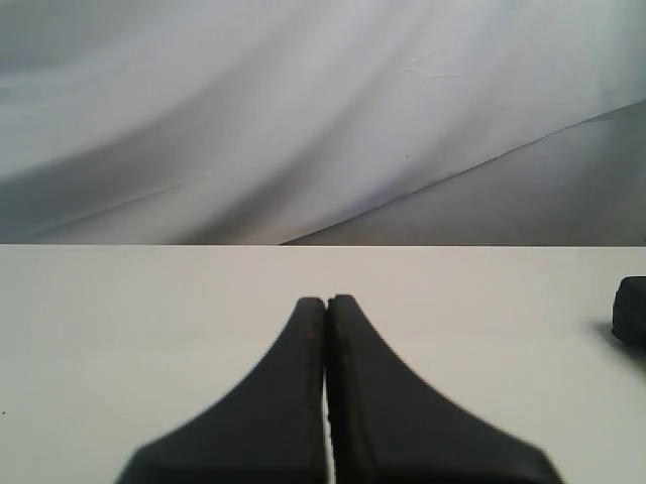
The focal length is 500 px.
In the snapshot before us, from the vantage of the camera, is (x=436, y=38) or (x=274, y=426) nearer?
(x=274, y=426)

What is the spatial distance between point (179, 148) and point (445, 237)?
21.56 inches

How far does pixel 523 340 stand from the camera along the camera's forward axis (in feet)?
1.659

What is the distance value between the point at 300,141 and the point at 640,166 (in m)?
0.645

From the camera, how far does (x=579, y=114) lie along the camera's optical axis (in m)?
0.915

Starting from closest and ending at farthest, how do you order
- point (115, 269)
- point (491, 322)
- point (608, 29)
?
point (491, 322) → point (115, 269) → point (608, 29)

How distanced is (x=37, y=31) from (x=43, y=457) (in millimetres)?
756

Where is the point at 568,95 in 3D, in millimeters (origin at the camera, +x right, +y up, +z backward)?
(445, 224, -903)

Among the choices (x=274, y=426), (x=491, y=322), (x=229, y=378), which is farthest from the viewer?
(x=491, y=322)

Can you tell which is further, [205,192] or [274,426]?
[205,192]

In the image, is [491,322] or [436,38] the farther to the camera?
[436,38]

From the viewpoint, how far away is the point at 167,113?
2.921ft

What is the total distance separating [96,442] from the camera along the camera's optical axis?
384mm

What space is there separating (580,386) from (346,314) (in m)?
0.423

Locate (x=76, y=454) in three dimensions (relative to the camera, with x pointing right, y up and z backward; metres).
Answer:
(-0.182, -0.175, -0.373)

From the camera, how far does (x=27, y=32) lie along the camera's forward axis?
86.2 cm

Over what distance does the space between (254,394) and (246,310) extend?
19.46 inches

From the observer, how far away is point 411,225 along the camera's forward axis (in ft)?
3.261

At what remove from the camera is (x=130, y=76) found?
87.8 cm

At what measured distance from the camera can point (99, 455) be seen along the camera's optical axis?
37.2 cm

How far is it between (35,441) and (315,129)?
0.658 metres

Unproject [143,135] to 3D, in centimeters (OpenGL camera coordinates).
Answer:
(-32.0, 15.2, -90.1)

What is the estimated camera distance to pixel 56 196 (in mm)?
937
